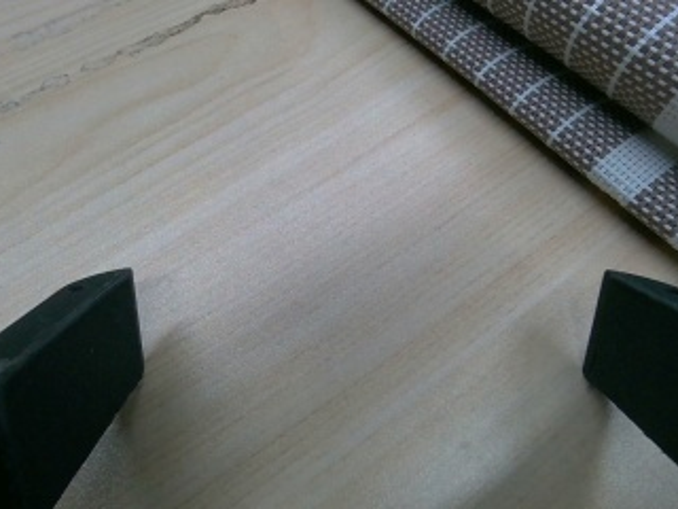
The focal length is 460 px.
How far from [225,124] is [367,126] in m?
0.04

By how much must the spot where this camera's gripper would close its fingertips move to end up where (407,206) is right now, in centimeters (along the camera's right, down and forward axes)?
(1.2, -1.9, 0.1)

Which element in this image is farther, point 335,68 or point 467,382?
point 335,68

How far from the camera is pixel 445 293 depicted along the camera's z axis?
0.10 meters

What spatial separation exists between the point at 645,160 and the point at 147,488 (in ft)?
0.42

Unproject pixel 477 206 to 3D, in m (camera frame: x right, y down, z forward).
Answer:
(0.034, -0.012, 0.115)

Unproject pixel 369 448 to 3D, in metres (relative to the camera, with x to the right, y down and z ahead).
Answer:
(0.006, 0.038, 0.090)

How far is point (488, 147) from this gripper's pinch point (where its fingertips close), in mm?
51

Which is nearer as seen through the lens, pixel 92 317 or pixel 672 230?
pixel 92 317

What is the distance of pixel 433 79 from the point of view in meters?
0.13

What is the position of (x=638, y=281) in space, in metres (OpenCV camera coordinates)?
(0.051, 0.004, 0.079)

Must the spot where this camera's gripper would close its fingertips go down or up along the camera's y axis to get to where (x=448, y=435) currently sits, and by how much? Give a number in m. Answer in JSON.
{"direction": "down", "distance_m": 0.028}

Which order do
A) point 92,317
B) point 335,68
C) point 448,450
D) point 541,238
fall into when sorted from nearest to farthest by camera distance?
point 92,317 < point 448,450 < point 541,238 < point 335,68

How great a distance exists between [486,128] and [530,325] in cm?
5.5

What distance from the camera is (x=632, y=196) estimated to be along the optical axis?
4.26 inches

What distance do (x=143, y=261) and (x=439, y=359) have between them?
0.07 metres

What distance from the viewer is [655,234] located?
0.11 m

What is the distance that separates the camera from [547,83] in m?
0.12

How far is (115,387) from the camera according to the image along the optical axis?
74 mm

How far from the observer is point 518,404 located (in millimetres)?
95

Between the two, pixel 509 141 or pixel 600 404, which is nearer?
pixel 600 404

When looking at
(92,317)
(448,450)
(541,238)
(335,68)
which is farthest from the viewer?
(335,68)

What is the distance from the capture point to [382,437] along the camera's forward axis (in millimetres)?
91

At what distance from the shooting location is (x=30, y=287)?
0.10m

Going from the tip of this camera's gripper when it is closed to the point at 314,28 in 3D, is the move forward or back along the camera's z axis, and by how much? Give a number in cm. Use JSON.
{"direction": "forward", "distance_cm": 2.9}

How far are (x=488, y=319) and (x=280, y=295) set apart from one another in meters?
0.05

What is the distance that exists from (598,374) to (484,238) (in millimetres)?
38
